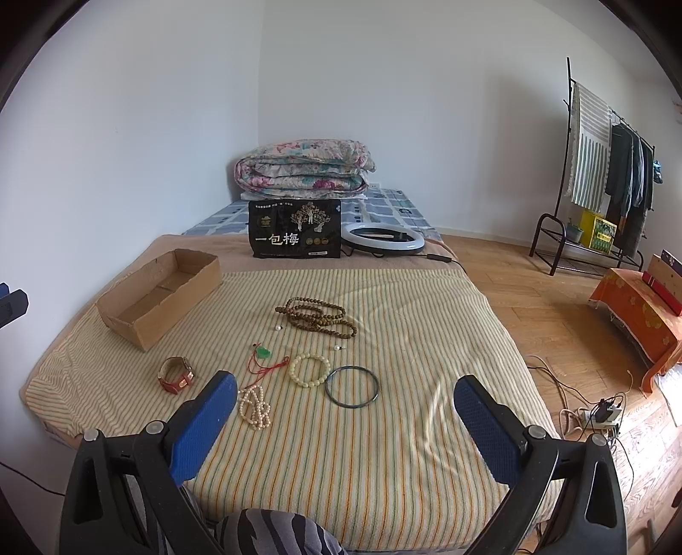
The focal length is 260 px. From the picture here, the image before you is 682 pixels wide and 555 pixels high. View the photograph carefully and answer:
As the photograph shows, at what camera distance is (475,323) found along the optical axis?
17.34 inches

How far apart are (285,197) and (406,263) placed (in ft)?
3.045

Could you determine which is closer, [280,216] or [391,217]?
[280,216]

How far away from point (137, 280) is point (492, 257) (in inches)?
73.41

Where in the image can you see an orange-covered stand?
[635, 316]

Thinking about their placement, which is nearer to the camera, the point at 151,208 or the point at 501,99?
the point at 151,208

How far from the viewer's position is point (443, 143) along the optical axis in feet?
4.936

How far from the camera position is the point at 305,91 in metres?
1.356

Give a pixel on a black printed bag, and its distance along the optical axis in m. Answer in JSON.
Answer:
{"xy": [295, 234], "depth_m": 0.632}

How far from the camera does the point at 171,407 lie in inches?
10.70

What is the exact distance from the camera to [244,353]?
370 millimetres

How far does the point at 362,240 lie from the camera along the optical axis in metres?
0.668

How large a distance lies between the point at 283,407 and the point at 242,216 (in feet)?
3.139

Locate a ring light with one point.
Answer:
(384, 240)

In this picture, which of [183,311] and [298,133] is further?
[298,133]

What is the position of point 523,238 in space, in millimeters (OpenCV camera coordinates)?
(1533, -495, 1810)

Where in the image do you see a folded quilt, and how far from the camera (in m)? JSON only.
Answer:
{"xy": [303, 169], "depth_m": 1.244}

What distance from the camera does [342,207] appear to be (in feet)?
3.839

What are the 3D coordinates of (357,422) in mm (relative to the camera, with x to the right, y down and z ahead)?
(17, 148, 283)

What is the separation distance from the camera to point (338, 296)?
0.500 m

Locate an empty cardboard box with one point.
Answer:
(160, 295)

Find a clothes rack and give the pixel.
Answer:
[605,171]

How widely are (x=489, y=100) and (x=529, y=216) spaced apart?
0.989 meters
